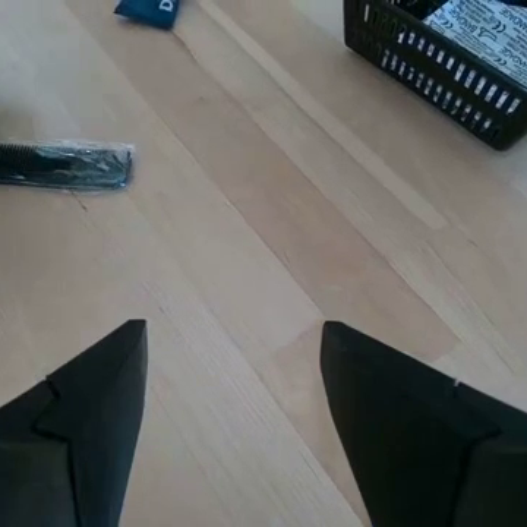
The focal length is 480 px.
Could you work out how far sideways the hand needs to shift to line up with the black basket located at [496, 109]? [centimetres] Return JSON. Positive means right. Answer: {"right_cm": 16}
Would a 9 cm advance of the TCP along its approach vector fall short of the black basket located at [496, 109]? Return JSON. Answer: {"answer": true}
